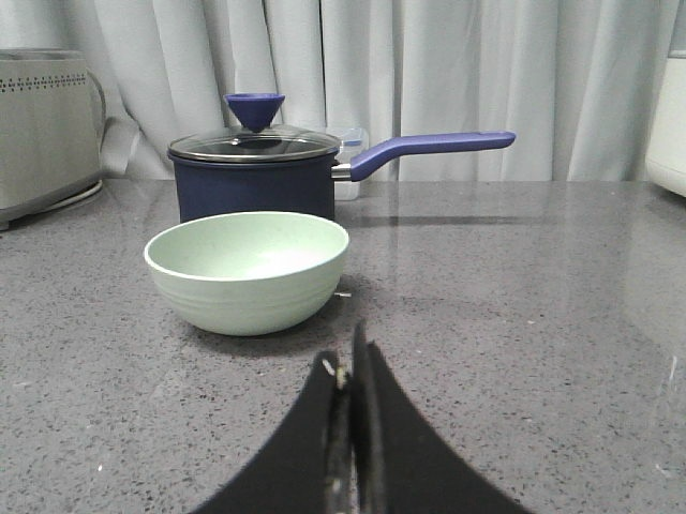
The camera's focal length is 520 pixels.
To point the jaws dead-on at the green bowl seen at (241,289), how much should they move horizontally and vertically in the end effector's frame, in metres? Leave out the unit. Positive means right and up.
[-0.06, -0.06]
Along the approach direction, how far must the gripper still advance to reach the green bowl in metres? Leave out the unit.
0.18
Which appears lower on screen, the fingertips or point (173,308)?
the fingertips
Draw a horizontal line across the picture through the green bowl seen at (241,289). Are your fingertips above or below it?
below
